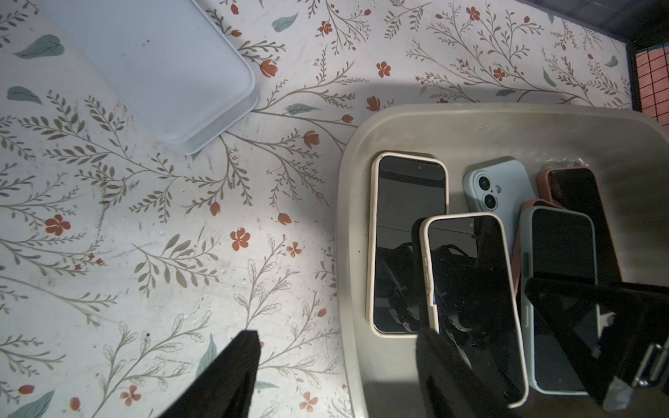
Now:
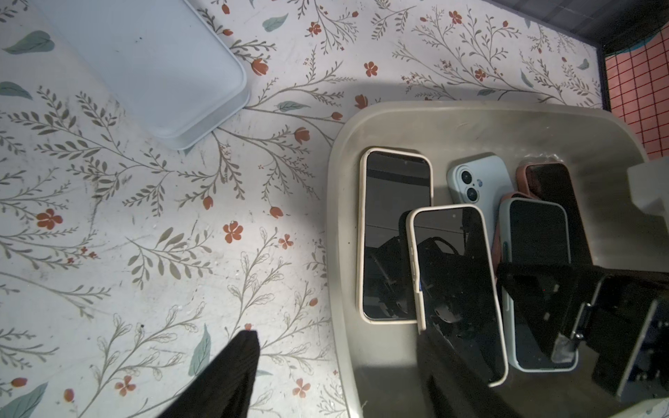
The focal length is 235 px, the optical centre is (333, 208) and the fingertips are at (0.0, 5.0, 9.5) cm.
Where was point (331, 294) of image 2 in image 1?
[340, 305]
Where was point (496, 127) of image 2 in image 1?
[516, 130]
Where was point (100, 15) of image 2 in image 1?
[108, 18]
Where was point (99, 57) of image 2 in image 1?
[106, 61]
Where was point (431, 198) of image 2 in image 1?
[446, 205]
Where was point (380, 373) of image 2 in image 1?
[390, 388]
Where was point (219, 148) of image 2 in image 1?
[226, 153]
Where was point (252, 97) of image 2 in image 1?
[261, 99]
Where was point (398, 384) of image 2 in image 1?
[409, 400]
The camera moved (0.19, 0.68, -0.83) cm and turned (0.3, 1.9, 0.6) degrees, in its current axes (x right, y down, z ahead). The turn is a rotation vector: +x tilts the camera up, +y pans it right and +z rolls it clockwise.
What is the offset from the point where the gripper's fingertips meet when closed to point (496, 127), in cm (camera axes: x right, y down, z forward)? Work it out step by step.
In image 1: (516, 130)
Lens distortion: small
Corrected for the turn = (516, 130) rotated by (-0.3, -1.9, -0.6) degrees = (503, 131)
Parallax in x = 503 - 496 = 7 px, too small to triangulate
Estimated depth ~ 24.0 cm
Right of the camera ~ 16.7 cm
Down from the camera ~ -7.8 cm
Offset = (right, down, depth) - fingertips = (16.7, -7.8, 24.0) - (0.0, 5.0, 9.5) = (16.7, -12.8, 14.5) cm
Is that point where the fingertips would close? no
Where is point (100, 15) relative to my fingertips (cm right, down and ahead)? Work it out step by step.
In image 1: (108, 18)
Lens distortion: small
Corrected for the turn = (108, 18) rotated by (-0.3, -1.9, -0.6) degrees = (92, 16)
Parallax in x = 92 - 100 = -8 px, too small to triangulate
Estimated depth ~ 17.4 cm
Right of the camera ~ -17.3 cm
Down from the camera ~ -13.5 cm
Offset = (right, down, depth) - fingertips = (-17.3, -13.5, 17.4) - (0.0, 5.0, 9.5) = (-17.3, -18.5, 7.9) cm
Is that point where the fingertips would close? no
